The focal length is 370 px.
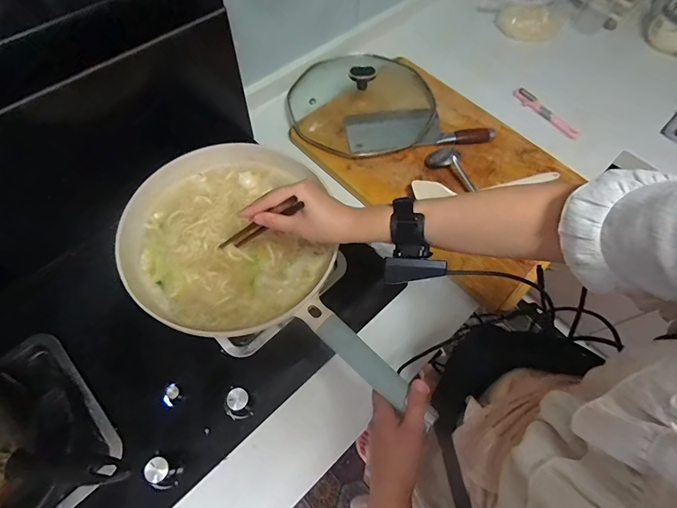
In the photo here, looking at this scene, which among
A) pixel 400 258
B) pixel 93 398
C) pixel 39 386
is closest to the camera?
pixel 400 258

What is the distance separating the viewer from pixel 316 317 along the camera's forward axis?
18.93 inches

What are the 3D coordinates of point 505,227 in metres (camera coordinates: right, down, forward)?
(0.162, -0.026, 0.362)

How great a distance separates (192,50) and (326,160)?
0.304m

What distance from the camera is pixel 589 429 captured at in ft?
0.783

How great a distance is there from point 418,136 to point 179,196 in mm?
475

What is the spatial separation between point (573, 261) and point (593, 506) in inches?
7.17

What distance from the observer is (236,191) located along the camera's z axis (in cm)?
60.9

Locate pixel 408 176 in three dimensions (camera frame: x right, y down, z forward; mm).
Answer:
(140, -154, 744)

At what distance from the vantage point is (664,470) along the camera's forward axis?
199 mm

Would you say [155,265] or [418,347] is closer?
[155,265]

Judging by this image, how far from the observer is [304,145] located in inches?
30.36

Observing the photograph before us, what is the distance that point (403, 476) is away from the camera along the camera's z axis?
35.1 cm

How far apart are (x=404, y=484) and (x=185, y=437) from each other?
351 mm

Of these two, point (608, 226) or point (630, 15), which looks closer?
point (608, 226)

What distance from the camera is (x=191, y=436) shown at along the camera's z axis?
546mm

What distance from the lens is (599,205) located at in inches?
11.67

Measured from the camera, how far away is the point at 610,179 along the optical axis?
0.983 ft

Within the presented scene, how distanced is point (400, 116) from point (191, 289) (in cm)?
53.2

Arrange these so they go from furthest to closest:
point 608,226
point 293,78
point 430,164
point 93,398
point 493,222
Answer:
1. point 293,78
2. point 430,164
3. point 93,398
4. point 493,222
5. point 608,226

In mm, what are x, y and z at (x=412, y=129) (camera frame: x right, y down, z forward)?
(152, -256, 767)

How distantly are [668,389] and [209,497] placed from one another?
21.02 inches

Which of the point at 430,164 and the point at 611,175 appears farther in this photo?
the point at 430,164
